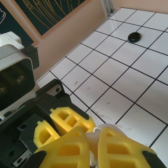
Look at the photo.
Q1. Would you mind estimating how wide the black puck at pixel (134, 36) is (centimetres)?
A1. 5.0 cm

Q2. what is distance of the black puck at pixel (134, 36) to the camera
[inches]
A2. 21.1 in

